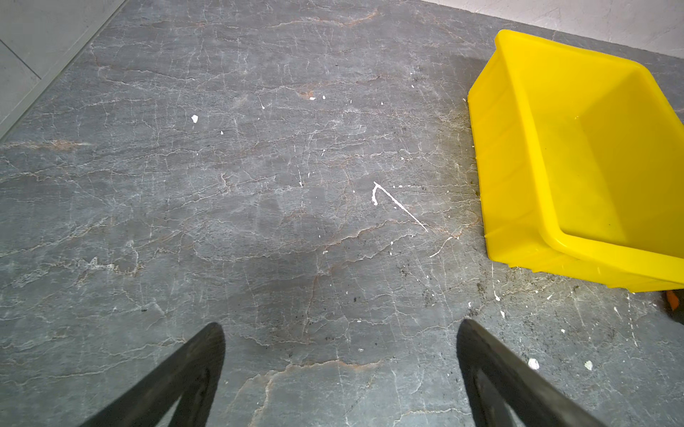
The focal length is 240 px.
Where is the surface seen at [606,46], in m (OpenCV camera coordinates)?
(0.500, -0.279, 0.450)

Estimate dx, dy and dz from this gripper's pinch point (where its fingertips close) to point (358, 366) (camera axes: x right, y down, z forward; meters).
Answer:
(0.013, 0.061, 0.083)

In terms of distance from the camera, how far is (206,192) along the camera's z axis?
8.69 inches

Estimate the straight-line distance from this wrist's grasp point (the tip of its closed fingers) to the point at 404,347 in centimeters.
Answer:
11.8

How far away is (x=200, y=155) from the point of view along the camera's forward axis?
0.24 metres

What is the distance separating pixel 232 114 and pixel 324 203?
0.461ft

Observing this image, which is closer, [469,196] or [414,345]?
[414,345]

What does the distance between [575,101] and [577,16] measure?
28.1 centimetres

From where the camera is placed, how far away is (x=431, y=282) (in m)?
0.21

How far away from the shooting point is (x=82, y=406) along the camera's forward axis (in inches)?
5.90

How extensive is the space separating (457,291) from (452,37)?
0.37m

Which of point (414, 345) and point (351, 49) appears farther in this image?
point (351, 49)

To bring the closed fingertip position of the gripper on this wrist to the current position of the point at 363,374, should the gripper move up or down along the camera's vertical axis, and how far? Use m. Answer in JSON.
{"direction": "down", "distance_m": 0.066}

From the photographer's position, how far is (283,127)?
263 millimetres

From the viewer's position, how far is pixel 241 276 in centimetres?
19.4

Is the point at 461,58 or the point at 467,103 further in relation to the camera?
the point at 461,58

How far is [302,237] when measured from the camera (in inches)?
8.43

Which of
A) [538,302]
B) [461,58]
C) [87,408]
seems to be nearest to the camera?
[87,408]

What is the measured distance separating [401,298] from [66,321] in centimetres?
24.5

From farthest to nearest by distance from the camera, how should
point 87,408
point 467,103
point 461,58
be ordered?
point 461,58 → point 467,103 → point 87,408

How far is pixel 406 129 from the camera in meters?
0.28

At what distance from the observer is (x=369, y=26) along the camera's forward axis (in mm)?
365

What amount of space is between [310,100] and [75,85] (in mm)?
248

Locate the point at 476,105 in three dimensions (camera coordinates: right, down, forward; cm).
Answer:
(16.4, -11.3, 29.1)

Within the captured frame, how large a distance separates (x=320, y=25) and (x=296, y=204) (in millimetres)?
275

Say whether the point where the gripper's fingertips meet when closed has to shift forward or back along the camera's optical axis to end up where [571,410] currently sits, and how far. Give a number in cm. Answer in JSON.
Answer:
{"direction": "back", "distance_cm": 3.9}

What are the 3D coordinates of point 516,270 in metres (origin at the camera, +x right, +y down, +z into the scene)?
(0.165, 0.058, 0.226)
